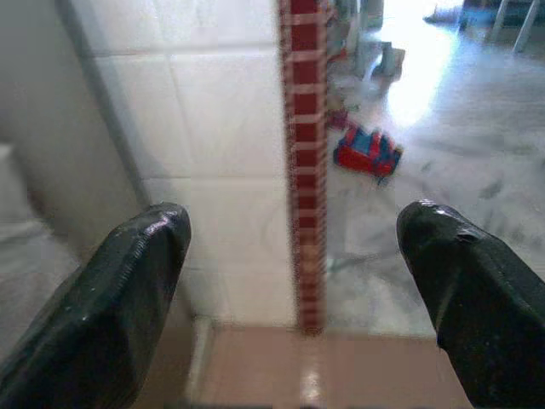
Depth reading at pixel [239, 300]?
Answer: Around 897 millimeters
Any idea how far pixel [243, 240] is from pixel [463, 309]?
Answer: Around 704 millimeters
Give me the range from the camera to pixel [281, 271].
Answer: Around 813 millimeters
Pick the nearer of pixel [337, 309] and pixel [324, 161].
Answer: Pixel [324, 161]
